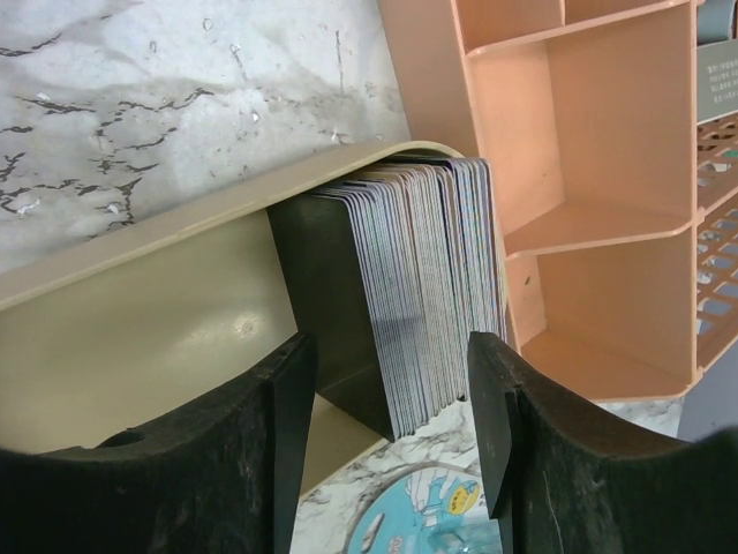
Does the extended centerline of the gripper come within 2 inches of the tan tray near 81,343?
No.
